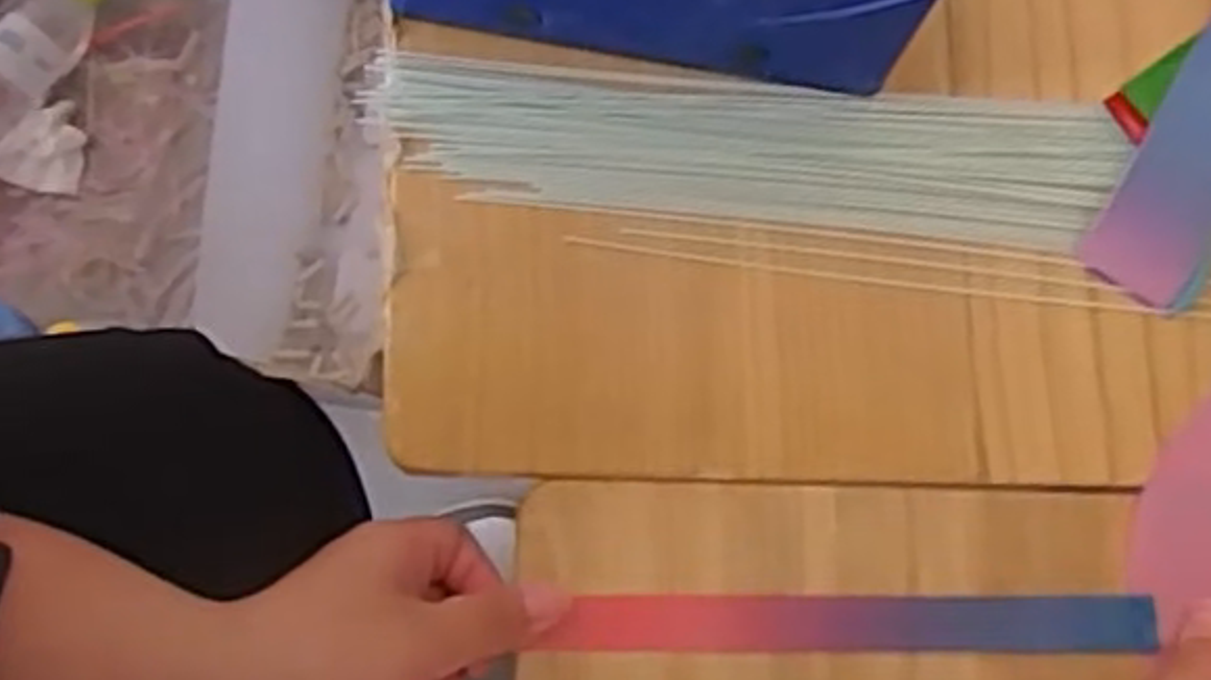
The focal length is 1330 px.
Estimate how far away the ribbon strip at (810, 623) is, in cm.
49.5
